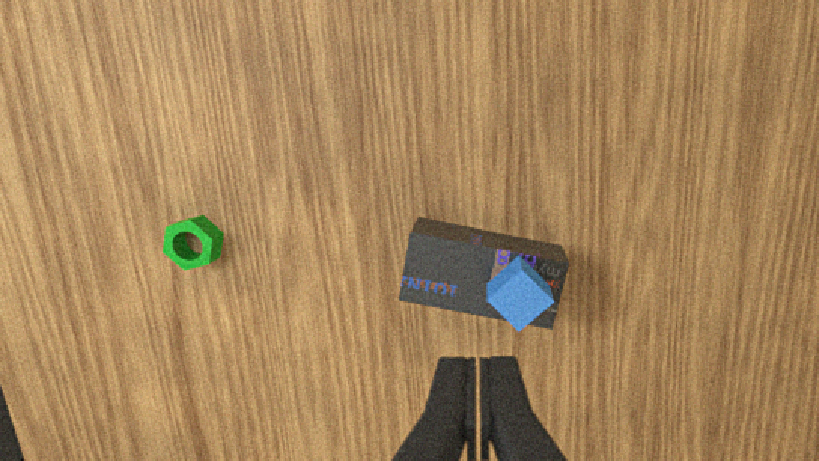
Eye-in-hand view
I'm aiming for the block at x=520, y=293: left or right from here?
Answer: Right.
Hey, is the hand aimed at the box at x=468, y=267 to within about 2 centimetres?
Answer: Nope.
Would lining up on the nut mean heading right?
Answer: Nope.
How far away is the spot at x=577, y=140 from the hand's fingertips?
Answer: Approximately 24.9 centimetres.
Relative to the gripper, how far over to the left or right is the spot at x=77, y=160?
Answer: Left: 27.3 centimetres.
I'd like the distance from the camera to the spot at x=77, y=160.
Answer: Approximately 36.9 centimetres.
